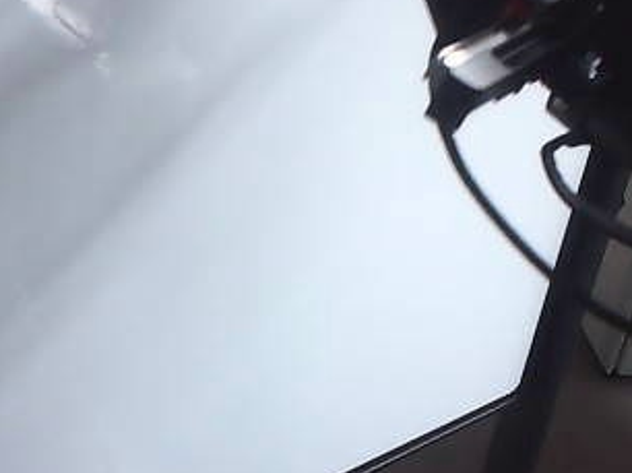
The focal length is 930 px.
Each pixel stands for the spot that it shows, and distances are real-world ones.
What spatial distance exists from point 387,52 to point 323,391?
0.784ft

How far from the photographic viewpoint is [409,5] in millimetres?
482

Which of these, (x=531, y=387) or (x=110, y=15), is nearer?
(x=110, y=15)

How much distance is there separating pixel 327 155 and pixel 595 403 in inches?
57.73

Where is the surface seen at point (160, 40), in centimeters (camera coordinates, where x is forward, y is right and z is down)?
(41.3, -6.8, -8.6)

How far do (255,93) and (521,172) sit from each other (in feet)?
0.751

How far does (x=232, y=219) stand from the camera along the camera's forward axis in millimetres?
492

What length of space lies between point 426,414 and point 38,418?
1.045 ft

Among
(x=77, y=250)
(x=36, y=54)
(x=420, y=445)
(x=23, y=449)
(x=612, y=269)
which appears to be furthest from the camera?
(x=612, y=269)

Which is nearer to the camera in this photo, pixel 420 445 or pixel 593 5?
pixel 593 5

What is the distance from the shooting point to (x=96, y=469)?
21.02 inches

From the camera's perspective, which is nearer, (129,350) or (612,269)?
(129,350)

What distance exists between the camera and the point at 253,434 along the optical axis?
1.969ft

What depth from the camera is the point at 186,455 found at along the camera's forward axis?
0.573 m

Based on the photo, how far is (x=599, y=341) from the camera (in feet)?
6.230

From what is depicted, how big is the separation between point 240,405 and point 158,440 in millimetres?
54

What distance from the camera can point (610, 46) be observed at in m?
0.283

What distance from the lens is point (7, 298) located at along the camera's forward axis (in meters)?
0.440

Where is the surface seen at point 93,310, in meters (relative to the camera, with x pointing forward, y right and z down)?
(0.472, -0.109, 0.037)

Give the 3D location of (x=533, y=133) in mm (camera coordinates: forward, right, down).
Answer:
(599, 141, -67)

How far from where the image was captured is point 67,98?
0.403 meters

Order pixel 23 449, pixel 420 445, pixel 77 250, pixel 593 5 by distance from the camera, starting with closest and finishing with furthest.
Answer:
pixel 593 5, pixel 77 250, pixel 23 449, pixel 420 445

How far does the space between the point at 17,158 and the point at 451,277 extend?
0.321 meters
